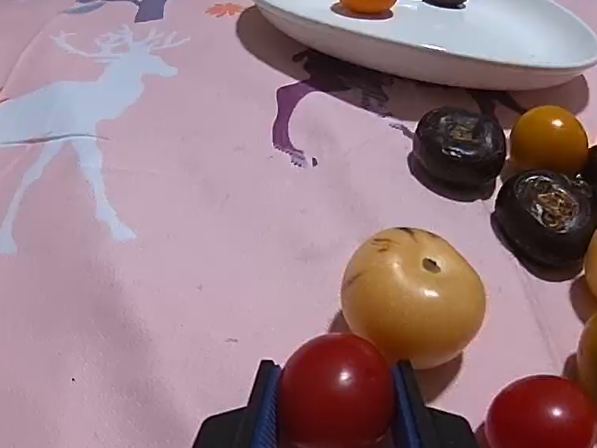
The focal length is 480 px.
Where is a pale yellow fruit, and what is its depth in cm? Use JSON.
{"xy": [414, 296], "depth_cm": 12.3}
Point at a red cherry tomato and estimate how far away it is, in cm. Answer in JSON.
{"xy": [337, 395], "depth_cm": 10.2}
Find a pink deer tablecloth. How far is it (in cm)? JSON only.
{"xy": [27, 330], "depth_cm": 13.1}
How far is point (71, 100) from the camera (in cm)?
23.0
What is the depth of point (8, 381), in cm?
11.8
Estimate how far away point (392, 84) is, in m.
0.26
